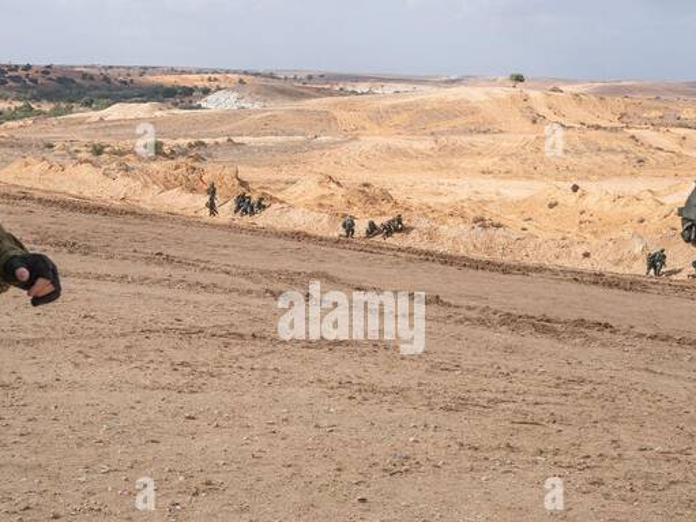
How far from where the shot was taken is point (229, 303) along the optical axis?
1123 centimetres

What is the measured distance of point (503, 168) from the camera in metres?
30.6

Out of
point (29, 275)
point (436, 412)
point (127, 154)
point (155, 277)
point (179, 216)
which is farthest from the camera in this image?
point (127, 154)

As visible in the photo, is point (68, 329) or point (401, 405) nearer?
point (401, 405)

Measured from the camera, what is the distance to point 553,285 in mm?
13971

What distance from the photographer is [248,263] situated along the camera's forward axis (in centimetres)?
1353

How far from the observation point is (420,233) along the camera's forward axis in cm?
1827

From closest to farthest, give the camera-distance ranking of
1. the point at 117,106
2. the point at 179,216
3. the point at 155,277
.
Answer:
1. the point at 155,277
2. the point at 179,216
3. the point at 117,106

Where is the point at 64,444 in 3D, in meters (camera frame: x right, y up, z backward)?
(-1.44, -0.93, -6.95)

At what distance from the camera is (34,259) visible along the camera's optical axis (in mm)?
3772

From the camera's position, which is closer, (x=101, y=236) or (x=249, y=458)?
(x=249, y=458)

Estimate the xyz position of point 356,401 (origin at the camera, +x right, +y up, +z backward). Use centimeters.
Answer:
(5, -83, -811)

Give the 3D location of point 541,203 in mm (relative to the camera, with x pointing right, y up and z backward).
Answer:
(3048, 890, -21856)

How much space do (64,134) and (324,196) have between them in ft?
65.2

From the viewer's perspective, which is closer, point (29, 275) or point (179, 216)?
point (29, 275)

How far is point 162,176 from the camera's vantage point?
70.6 feet

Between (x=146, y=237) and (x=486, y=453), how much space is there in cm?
812

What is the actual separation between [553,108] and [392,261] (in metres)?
33.7

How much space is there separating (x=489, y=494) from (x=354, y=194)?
14.6 meters

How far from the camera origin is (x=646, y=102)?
60383mm

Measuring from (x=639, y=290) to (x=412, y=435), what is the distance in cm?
713

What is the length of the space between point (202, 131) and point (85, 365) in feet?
116

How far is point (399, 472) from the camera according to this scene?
6.75 metres
